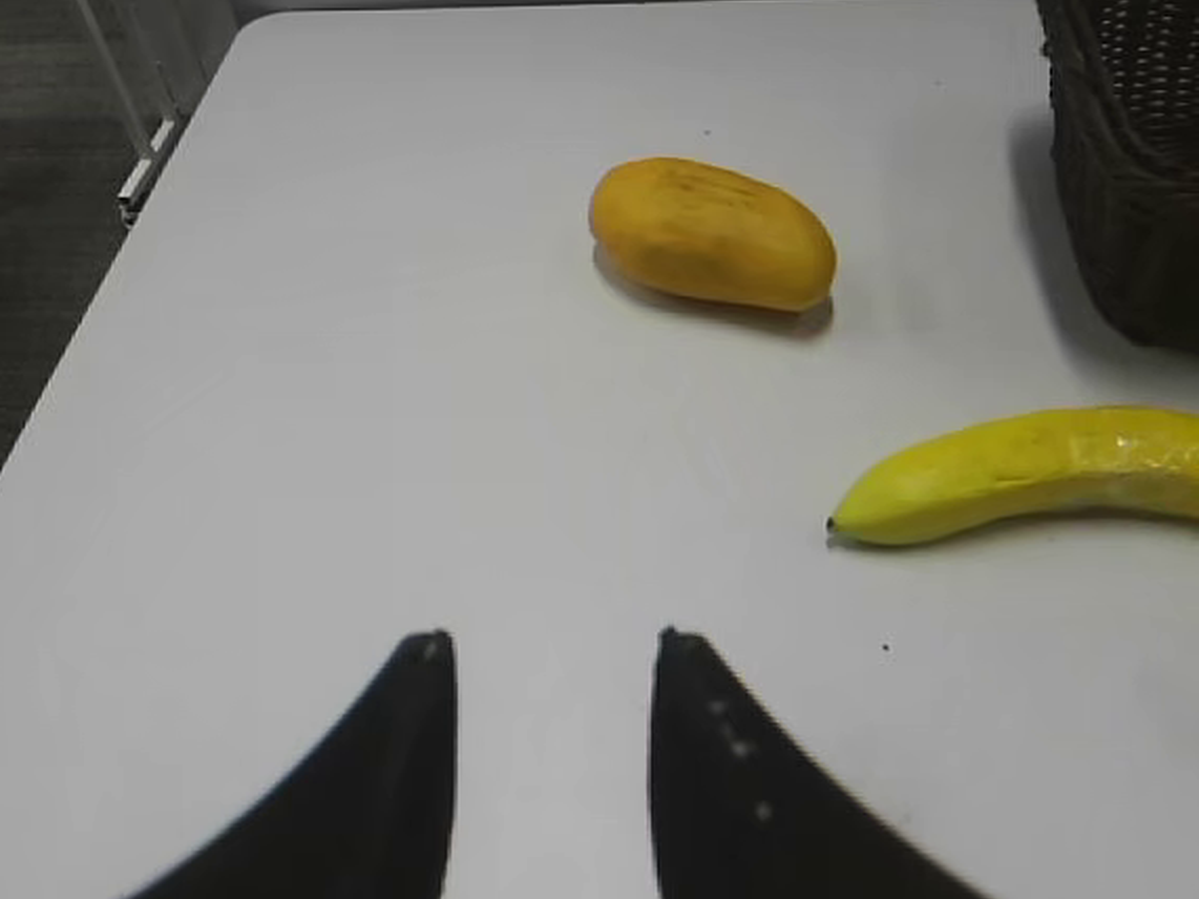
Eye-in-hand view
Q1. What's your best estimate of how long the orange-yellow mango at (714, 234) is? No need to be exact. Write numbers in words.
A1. one hundred three millimetres

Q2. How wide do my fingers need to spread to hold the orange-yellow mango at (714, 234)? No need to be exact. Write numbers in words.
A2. fifty-six millimetres

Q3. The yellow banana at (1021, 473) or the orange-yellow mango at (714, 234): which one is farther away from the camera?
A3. the orange-yellow mango

